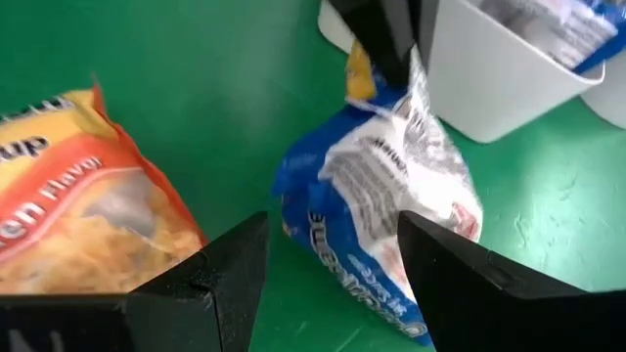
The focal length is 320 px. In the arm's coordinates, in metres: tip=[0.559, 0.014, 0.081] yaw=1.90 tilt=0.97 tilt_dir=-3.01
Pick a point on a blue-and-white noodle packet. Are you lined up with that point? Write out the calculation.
Blue-and-white noodle packet: pixel (391, 186)
Where the gripper would land if it went straight down: (335, 236)
Error right in the image: about 0.013 m
Error up in the image: about 0.011 m
Image right, in the arm's axes = (cos(yaw), sin(yaw)) = (cos(1.90), sin(1.90)) = (-0.323, 0.946)
Image up, in the arm's axes = (-sin(yaw), cos(yaw)) = (-0.946, -0.323)
Move = error right * image right + error up * image up = 0.013 * (-0.323, 0.946) + 0.011 * (-0.946, -0.323) = (-0.015, 0.009) m
Goal = tip + move = (0.559, 0.014) + (-0.015, 0.009) = (0.544, 0.023) m
Length of the move = sqrt((-0.015)^2 + 0.009^2) = 0.017 m
Lined up (within 0.02 m)? 0.017 < 0.02, so yes
